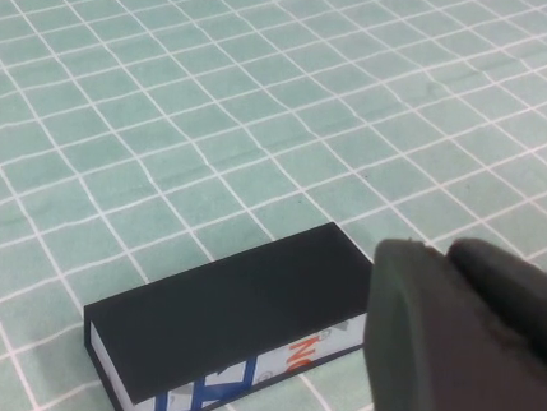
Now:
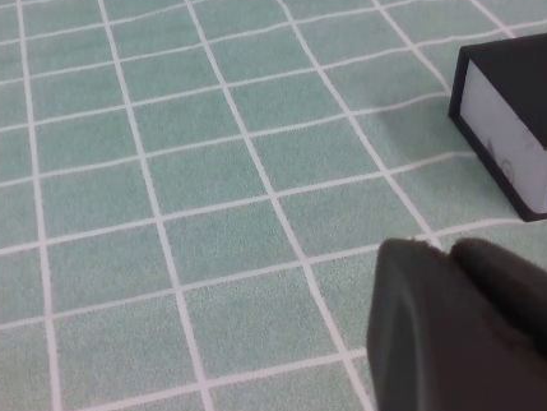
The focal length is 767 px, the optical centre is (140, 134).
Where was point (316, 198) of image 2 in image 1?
out of view
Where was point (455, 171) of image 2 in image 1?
[85, 403]
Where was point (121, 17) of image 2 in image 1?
out of view
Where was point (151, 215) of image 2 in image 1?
out of view
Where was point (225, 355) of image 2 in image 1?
out of view
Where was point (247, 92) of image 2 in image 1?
out of view
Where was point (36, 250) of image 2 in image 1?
out of view
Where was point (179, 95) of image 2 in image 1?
out of view
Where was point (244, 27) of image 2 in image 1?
out of view
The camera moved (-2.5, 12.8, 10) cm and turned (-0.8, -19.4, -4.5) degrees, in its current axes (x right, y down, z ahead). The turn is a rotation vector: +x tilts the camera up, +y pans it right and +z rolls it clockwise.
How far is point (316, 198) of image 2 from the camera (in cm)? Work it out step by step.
Same point in image 1: out of view, so can't triangulate
Depth ≈ 31.1 cm
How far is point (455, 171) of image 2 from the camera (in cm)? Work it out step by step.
Same point in image 1: (85, 403)
Lens distortion: small
Corrected for the turn = (85, 403) rotated by (0.8, 19.4, 4.5) degrees = (328, 404)
Parallax in y = 404 − 171 = 233 px
Pixels from centre = 404 − 134 = 270 px
Depth = (focal length × move down − pixels from centre × move ahead) / parallax = (767 × 12.8 − 270 × 10) / 233 = (9817.6 − 2700) / 233 = 7117.6 / 233 = 30.5 cm
